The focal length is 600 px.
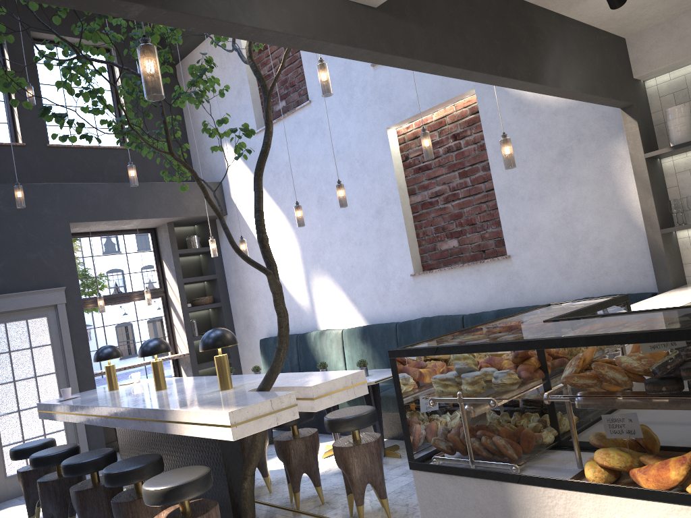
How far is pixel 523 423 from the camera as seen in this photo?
1862 millimetres

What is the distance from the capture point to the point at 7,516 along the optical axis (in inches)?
228

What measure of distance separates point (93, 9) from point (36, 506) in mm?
4827

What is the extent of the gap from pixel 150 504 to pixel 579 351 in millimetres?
2392

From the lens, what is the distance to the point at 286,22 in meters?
2.17

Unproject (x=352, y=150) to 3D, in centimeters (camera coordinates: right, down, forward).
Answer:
(8, -131, 682)

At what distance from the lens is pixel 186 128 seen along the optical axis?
31.1ft

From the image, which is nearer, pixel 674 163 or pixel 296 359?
pixel 674 163

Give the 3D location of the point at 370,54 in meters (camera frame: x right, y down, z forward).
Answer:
(0.10, -0.88, 2.49)

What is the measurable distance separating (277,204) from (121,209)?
202cm

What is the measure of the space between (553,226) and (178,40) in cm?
340

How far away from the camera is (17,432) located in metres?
6.62

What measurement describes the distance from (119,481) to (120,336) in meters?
5.03

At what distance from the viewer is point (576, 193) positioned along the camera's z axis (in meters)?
4.96

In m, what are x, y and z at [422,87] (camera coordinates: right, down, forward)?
(0.77, -1.78, 6.01)

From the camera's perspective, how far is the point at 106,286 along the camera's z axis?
27.2ft

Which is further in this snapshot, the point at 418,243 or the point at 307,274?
the point at 307,274

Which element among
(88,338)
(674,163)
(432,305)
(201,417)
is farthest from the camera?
(88,338)

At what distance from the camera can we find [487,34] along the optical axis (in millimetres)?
3089

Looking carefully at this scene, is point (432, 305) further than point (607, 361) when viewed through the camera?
Yes

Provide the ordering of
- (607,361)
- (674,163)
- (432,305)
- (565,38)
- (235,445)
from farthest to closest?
(432,305), (674,163), (235,445), (565,38), (607,361)

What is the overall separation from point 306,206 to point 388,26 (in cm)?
501

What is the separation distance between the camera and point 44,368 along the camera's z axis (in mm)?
6898
